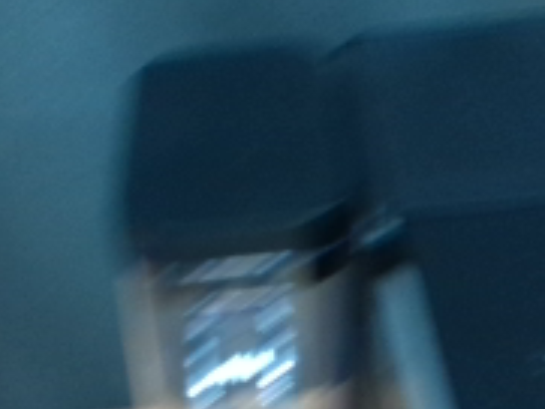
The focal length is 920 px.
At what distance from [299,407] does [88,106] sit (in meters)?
0.262

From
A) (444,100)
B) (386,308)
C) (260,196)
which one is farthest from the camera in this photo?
(444,100)

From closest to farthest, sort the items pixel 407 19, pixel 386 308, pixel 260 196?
pixel 386 308 → pixel 260 196 → pixel 407 19

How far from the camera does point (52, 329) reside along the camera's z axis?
0.592 meters

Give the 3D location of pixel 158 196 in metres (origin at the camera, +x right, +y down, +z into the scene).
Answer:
(-0.037, -0.002, 0.298)

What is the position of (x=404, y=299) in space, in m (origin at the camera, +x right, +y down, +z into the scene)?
(0.036, 0.026, 0.252)

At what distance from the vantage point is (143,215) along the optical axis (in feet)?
0.955

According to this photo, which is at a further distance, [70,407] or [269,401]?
[70,407]

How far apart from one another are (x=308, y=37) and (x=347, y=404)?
0.222 m

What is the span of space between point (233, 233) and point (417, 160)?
66 mm

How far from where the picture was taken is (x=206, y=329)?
0.292m

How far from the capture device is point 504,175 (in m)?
0.292

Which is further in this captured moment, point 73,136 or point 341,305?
point 73,136

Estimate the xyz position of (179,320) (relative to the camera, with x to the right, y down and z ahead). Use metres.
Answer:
(-0.031, 0.038, 0.303)

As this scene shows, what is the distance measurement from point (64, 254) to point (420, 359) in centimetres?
36.5

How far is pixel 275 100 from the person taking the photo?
34.1 centimetres

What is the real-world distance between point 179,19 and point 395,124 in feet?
0.638

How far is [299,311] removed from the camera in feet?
0.998

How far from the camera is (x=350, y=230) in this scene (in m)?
0.296

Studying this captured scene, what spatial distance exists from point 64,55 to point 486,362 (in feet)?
1.072

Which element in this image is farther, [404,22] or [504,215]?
[404,22]

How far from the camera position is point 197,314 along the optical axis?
0.975ft

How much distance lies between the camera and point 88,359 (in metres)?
0.608
